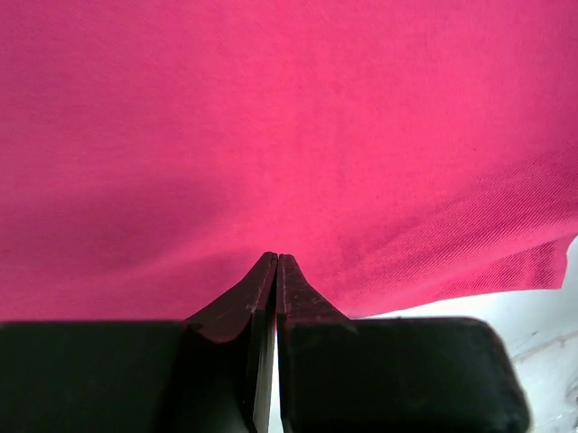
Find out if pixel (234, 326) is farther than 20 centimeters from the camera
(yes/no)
no
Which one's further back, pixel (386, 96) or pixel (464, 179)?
pixel (464, 179)
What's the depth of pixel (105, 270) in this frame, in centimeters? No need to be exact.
17 centimeters
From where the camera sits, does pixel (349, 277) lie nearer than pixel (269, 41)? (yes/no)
no
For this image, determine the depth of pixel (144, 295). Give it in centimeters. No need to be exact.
18 centimeters
